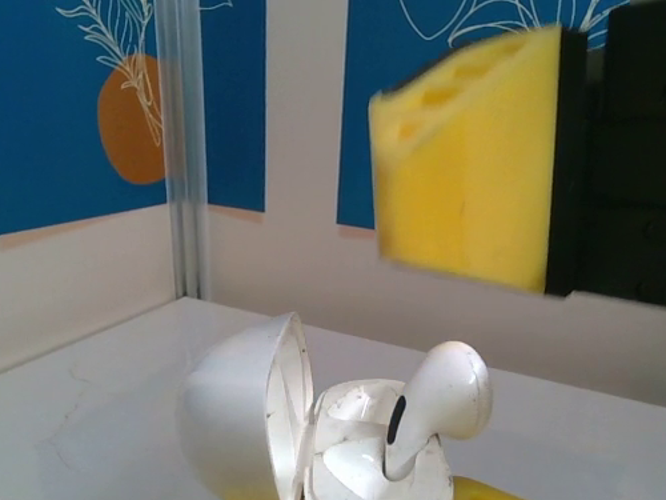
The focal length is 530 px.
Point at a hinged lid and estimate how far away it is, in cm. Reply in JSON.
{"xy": [245, 400], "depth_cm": 7.4}
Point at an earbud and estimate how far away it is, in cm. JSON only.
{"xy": [446, 400], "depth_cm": 7.9}
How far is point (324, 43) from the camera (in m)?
0.636
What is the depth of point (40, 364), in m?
0.543
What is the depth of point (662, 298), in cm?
12.5
